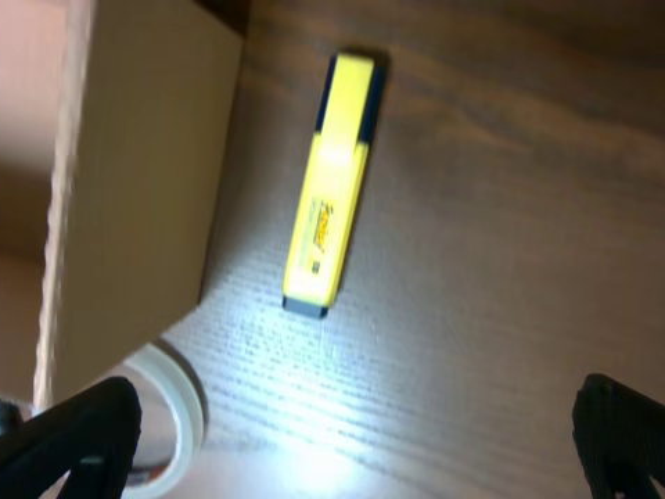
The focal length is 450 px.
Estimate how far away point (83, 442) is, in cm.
7.8
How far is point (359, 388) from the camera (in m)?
0.227
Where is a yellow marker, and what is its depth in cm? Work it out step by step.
Location: (353, 83)
Endpoints: (303, 312), (361, 55)
Span in pixels = √((361 − 303)² + (312 − 55)²) = 263 px
True span ≈ 11.5 cm
Depth = focal length × true span / span in pixels = 450 × 11.5 / 263 = 19.7 cm
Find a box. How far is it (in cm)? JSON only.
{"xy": [74, 90], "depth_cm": 11.0}
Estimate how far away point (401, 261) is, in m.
0.211
